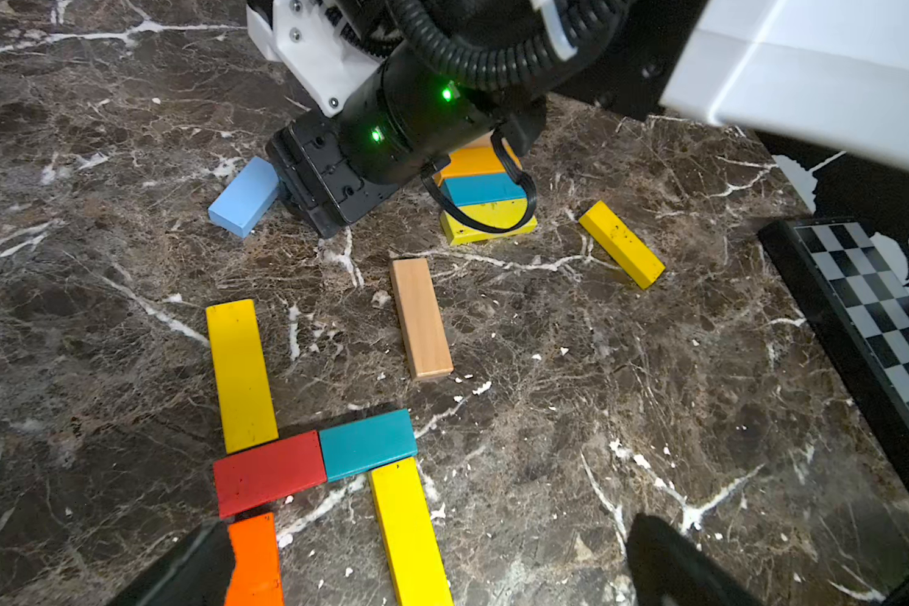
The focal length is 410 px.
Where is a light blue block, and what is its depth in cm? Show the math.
Pixel: (245, 200)
Edge pixels: (229, 183), (266, 211)
Apparent size = √((266 − 229)² + (211 − 183)²) = 46 px
True size ≈ 3.4 cm
Depth = focal length × true size / apparent size = 410 × 3.4 / 46 = 30.3 cm
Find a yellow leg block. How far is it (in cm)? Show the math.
Pixel: (236, 352)
Edge pixels: (227, 303), (252, 445)
Apparent size = √((252 − 227)² + (445 − 303)²) = 144 px
True size ≈ 8.9 cm
Depth = focal length × true size / apparent size = 410 × 8.9 / 144 = 25.3 cm
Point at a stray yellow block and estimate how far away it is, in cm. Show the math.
Pixel: (403, 515)
Edge pixels: (387, 558), (437, 545)
Apparent size = √((437 − 387)² + (558 − 545)²) = 52 px
True size ≈ 3.1 cm
Depth = focal length × true size / apparent size = 410 × 3.1 / 52 = 24.4 cm
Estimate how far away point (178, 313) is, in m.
0.279
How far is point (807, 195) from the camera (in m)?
0.612
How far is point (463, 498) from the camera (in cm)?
28.2
